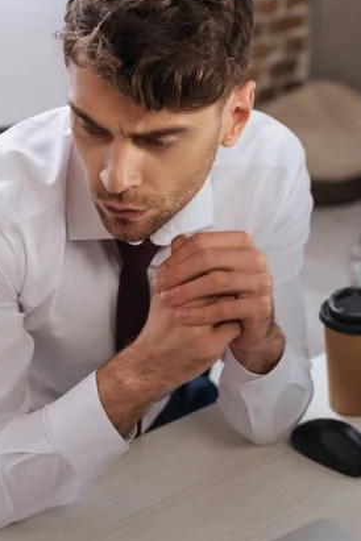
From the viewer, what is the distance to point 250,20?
120 centimetres

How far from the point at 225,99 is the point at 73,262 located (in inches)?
11.4

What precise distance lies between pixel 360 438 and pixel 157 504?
10.2 inches

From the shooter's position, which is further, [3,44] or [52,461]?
[3,44]

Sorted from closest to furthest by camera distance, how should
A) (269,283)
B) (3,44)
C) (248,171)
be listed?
(269,283), (248,171), (3,44)

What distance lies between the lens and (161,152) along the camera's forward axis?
1115 millimetres

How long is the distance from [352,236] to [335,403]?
191 cm

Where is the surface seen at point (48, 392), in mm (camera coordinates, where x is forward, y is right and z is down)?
(1380, -183, 169)

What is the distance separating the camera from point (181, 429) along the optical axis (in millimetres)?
1301

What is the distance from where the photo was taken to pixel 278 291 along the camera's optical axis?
139cm

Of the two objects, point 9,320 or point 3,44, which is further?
point 3,44

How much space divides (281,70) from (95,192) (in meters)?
2.56

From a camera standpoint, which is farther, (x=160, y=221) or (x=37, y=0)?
(x=37, y=0)

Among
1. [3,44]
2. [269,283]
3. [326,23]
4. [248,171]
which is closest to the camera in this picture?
[269,283]

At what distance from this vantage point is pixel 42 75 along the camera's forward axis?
2.81 metres

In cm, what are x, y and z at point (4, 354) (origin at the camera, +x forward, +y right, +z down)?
(119, -21, 10)

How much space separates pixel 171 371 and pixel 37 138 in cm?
37

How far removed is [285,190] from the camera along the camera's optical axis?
1.42 meters

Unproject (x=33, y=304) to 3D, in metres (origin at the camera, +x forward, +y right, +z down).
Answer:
(1.26, -0.18, 0.04)

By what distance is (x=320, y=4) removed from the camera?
351 centimetres

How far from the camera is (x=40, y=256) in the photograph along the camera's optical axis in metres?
1.24

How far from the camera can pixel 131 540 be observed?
1115 millimetres

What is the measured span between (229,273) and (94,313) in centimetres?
26
